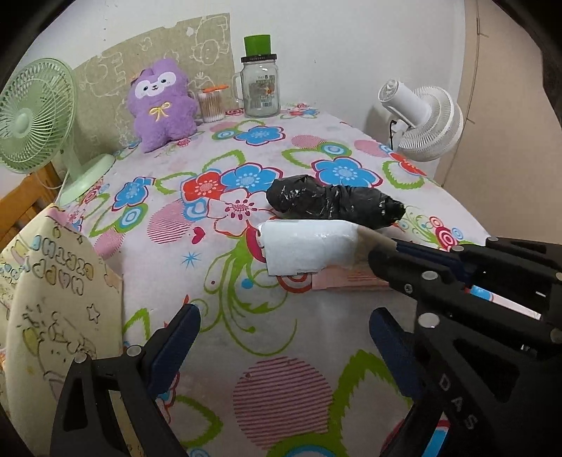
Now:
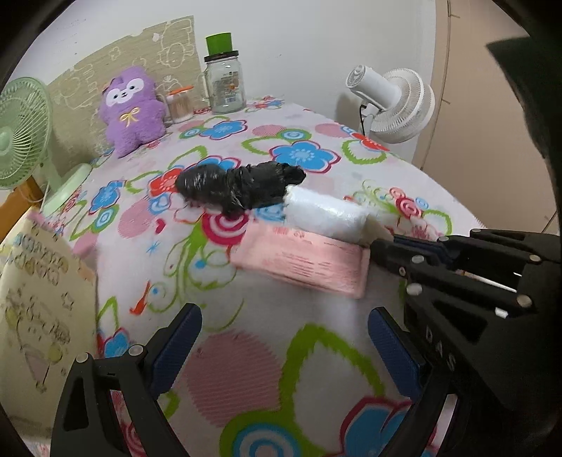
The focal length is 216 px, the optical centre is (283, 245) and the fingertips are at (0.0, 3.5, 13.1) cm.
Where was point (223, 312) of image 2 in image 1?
[275, 338]
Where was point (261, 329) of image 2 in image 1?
[314, 356]
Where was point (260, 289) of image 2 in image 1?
[312, 315]
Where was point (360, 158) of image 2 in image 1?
[401, 182]
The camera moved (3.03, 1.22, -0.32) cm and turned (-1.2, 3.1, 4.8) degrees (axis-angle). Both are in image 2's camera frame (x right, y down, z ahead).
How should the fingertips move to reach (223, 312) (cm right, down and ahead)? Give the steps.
In image 1: (275, 338)
Lens distortion: small
With the camera's turn undone = (275, 338) rotated by (1.2, -3.1, -4.8) degrees = (271, 334)
Shift in x = 271 - 223 = 48 px
Pixels from centre = 271 - 283 = -12 px
Depth = (focal length * move right - pixels from centre * move ahead) / shift = (216 * 3.03 - (-12) * (-0.32)) / 48 = (654.48 - 3.84) / 48 = 650.64 / 48 = 13.6 cm
Right of the camera: about -4.0 cm
Down from the camera: about 4.4 cm
From the fingertips = (right, down, depth) - fingertips = (-4.0, 4.4, 13.6) - (0.0, 3.5, 13.1) = (-4.0, 0.9, 0.5) cm
Would the fingertips close on that exact spot? maybe
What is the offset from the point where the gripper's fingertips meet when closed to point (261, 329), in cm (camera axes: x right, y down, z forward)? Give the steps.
In image 1: (314, 356)
Lens distortion: too large to triangulate
Estimated depth: about 12.2 cm
Right of the camera: about -1.3 cm
Down from the camera: about 5.0 cm
From the fingertips = (right, down, depth) - fingertips = (-1.3, 5.0, 12.2) - (0.0, 3.5, 13.1) = (-1.3, 1.5, -0.9) cm
Would the fingertips close on that exact spot? maybe
